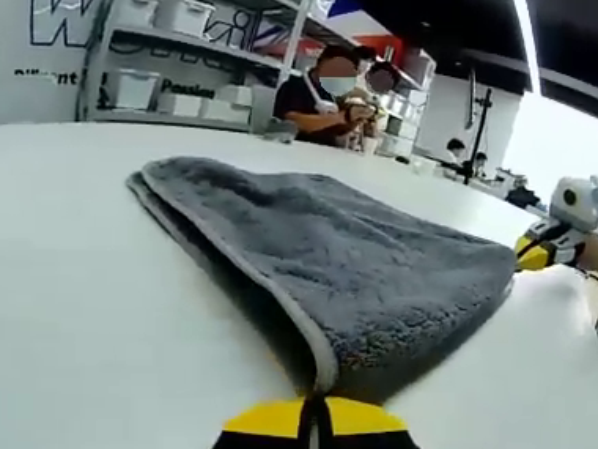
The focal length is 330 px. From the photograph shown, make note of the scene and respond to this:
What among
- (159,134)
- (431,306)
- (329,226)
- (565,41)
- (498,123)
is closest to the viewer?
(431,306)

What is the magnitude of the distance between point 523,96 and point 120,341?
7.525 m

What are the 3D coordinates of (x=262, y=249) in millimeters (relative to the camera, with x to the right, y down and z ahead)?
(-24, 16, 217)

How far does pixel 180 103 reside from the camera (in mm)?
2314

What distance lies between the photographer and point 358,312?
0.493 ft

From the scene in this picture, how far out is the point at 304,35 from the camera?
11.677 ft

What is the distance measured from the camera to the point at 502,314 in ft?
0.851

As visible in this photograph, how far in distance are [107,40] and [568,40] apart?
5112 mm

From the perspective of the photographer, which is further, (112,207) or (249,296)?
(112,207)

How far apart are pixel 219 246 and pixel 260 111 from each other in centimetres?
184.0

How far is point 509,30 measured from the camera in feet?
11.381

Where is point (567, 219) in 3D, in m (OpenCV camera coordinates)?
(0.392, -0.015, 0.371)

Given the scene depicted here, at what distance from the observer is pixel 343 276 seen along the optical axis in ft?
0.621

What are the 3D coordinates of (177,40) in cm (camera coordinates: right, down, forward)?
(-83.8, -123.8, 187.8)

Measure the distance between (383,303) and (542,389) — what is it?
137mm

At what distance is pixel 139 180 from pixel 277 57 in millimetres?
3540

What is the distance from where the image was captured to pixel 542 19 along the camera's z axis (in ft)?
9.133

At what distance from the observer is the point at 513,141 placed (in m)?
5.566

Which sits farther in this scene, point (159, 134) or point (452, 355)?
point (159, 134)

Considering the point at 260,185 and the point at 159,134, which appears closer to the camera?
the point at 260,185

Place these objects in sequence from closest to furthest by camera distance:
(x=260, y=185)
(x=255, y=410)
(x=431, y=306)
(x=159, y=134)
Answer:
1. (x=255, y=410)
2. (x=431, y=306)
3. (x=260, y=185)
4. (x=159, y=134)

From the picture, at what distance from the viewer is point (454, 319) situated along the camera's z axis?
180 millimetres

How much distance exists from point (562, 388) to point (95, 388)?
28.2 centimetres
